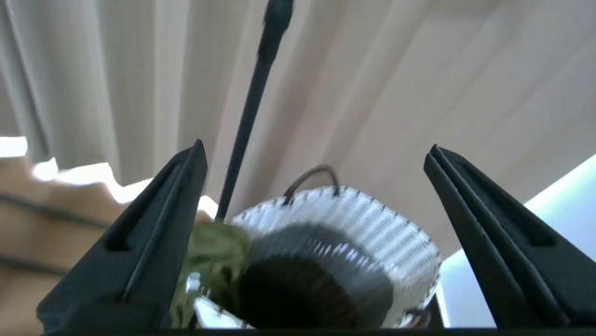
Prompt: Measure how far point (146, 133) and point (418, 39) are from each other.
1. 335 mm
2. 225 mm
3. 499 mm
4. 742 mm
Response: 4

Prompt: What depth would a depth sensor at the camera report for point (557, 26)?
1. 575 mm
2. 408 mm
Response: 1

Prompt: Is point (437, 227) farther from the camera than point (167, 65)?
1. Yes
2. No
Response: 1

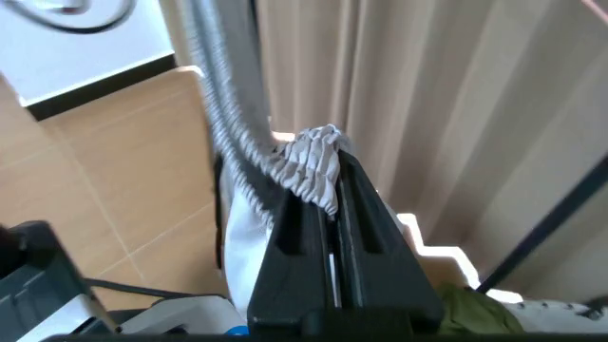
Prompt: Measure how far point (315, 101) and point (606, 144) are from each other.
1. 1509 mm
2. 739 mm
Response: 2

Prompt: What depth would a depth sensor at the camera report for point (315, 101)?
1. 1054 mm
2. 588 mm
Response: 1

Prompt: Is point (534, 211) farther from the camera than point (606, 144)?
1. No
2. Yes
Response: 2

